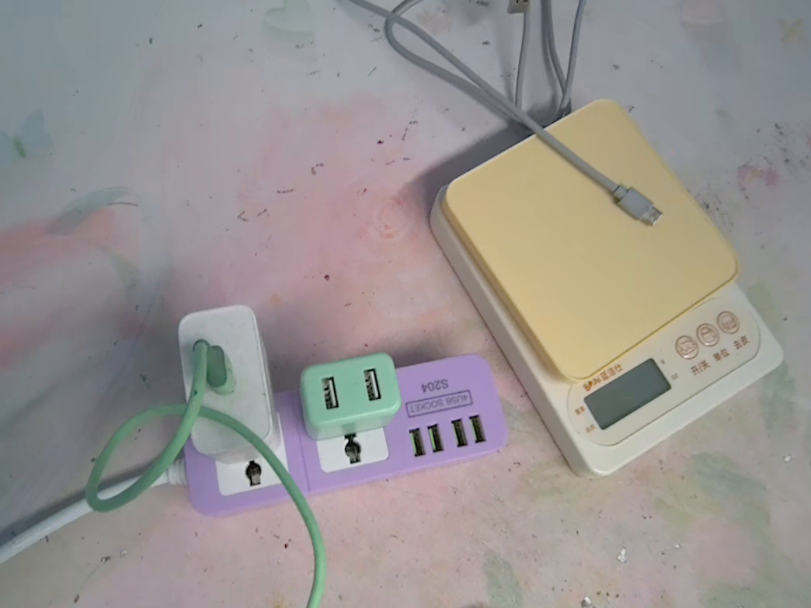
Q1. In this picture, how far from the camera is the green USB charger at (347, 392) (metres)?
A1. Roughly 0.217 m.

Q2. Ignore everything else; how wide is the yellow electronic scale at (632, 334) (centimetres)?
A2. Roughly 13.3 cm.

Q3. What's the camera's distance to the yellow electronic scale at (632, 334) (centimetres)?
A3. Roughly 27.3 cm.

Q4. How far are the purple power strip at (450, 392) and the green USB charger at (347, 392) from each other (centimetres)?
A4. Roughly 7.1 cm.

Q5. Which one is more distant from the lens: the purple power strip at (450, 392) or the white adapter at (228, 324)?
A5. The purple power strip.

